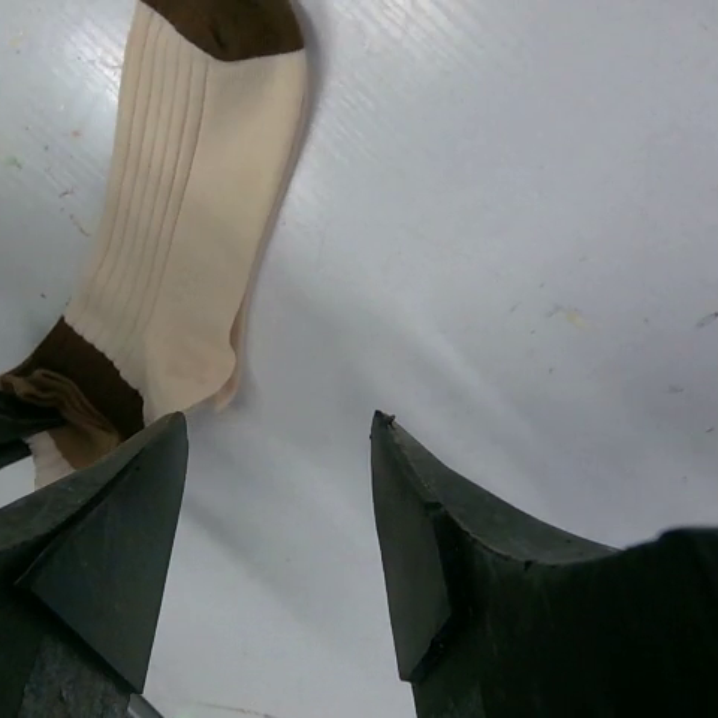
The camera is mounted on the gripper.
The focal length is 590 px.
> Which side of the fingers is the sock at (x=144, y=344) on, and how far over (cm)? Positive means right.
-6.9
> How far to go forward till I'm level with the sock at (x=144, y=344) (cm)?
10.3
